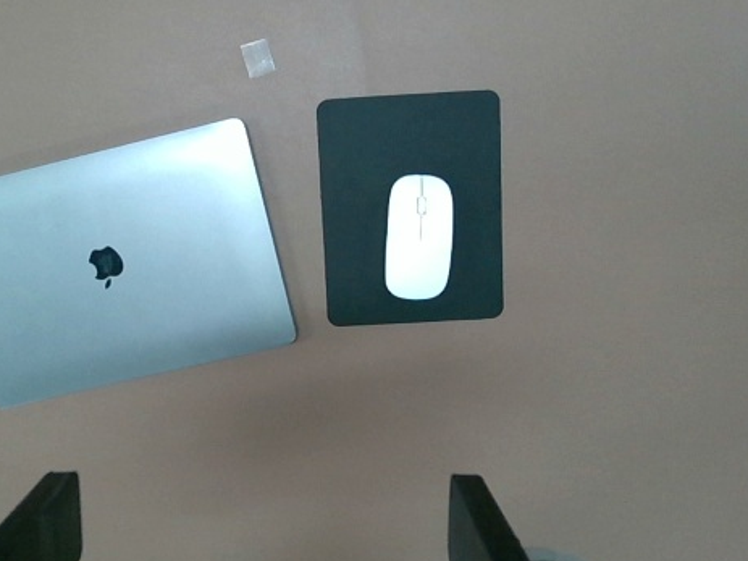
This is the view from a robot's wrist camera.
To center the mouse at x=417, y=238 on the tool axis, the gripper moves 11.1 cm right and 4.0 cm up.
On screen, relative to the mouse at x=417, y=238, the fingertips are lower.
